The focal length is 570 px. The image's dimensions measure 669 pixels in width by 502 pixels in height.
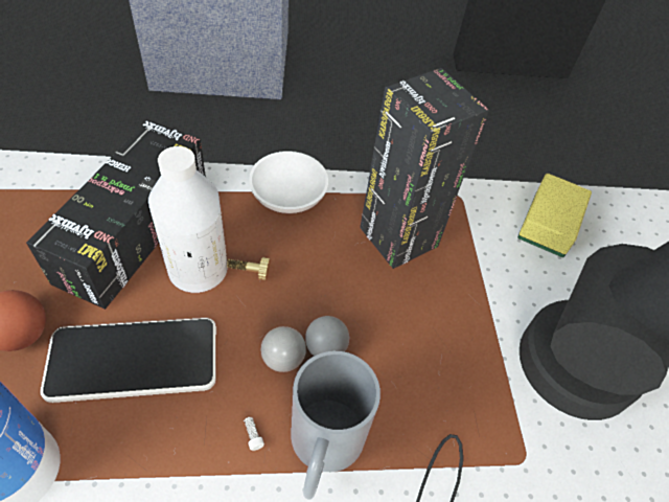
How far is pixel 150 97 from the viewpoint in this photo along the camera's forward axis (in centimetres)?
219.2

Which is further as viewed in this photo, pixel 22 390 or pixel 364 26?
pixel 364 26

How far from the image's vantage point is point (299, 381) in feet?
1.477

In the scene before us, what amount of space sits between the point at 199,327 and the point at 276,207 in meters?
0.162

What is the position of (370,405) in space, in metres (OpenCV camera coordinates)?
(0.030, 0.127, 0.471)

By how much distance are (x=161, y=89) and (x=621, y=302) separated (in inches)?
81.70

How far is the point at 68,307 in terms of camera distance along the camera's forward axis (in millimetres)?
576

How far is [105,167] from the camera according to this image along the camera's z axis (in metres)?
0.595

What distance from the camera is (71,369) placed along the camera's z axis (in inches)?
20.84

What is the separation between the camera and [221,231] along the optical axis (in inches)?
22.02

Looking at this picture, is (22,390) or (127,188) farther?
(127,188)

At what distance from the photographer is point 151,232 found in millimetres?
607

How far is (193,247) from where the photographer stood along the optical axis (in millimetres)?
538

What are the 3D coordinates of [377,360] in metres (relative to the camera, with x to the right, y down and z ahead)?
(0.043, 0.109, 0.568)

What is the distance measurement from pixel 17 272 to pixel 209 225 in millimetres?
231

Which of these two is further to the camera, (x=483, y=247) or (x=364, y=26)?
(x=364, y=26)

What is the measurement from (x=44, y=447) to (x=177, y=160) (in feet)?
0.837
